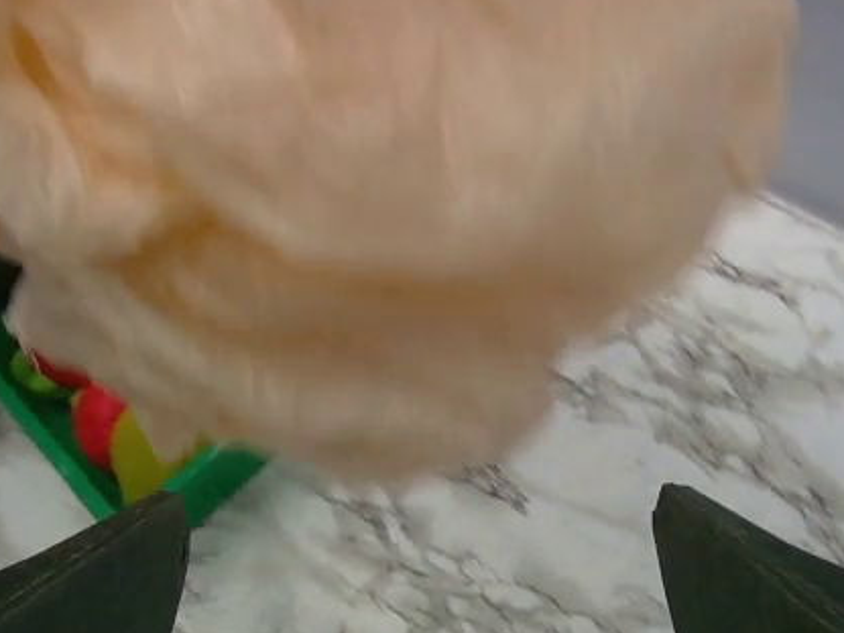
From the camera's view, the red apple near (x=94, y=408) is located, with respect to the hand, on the left.
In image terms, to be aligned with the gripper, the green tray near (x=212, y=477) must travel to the right.
